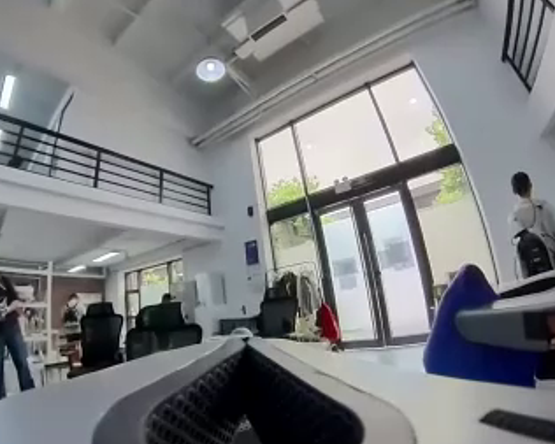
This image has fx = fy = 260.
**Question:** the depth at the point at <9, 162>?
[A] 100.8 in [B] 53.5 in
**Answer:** [A] 100.8 in

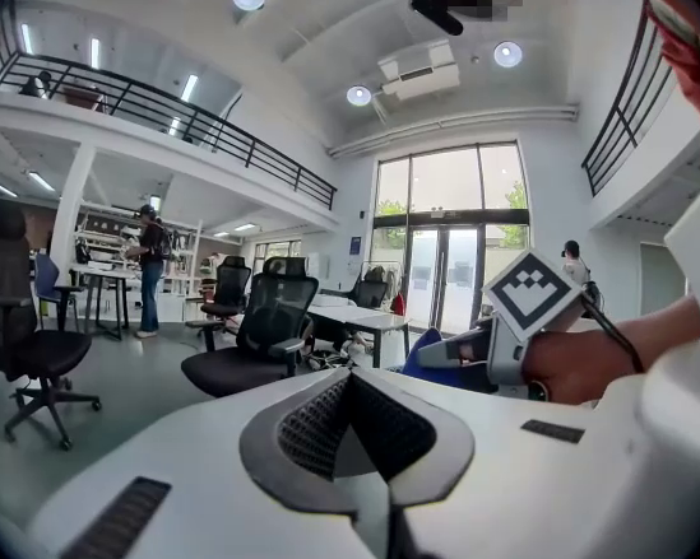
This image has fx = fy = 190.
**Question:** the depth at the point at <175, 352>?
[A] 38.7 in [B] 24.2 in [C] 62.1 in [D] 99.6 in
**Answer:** [C] 62.1 in

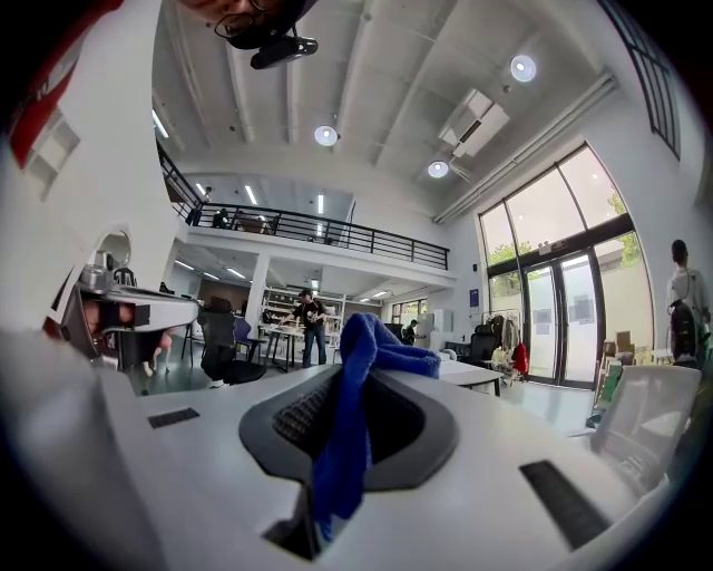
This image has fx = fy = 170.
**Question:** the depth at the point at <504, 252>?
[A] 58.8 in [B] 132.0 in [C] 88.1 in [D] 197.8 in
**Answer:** [B] 132.0 in

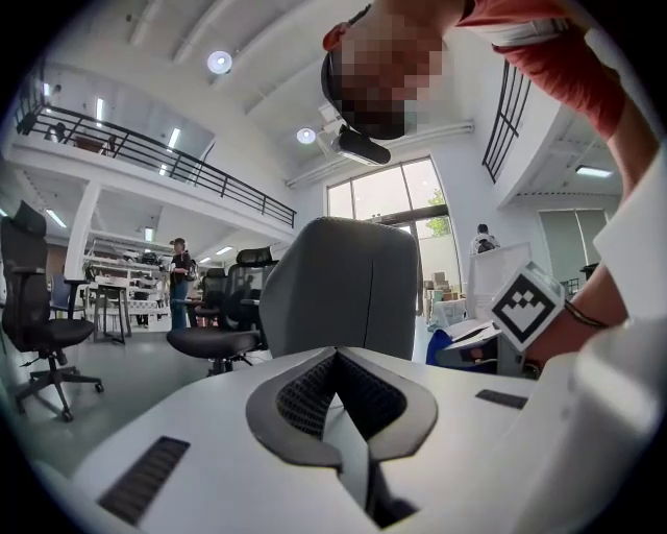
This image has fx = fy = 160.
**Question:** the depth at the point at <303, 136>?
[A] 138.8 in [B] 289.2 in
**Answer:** [A] 138.8 in

